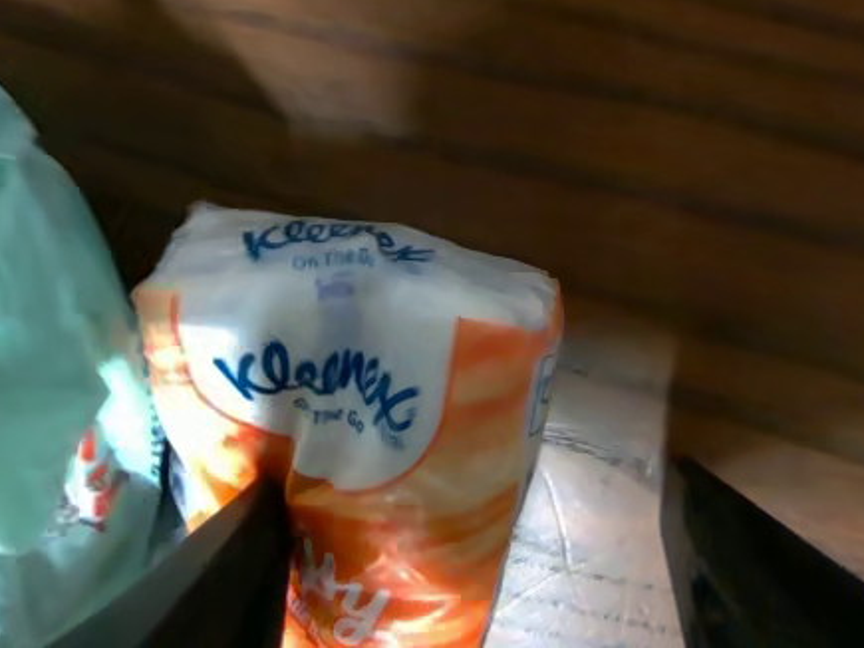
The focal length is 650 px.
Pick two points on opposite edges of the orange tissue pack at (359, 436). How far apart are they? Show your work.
True span ≈ 5.1 cm
Edges: (163, 418), (537, 454)
Span in the image = √((537 − 163)² + (454 − 418)²) = 376 px
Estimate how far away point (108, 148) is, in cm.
10.1
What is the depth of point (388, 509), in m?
0.081
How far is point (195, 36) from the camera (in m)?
0.094
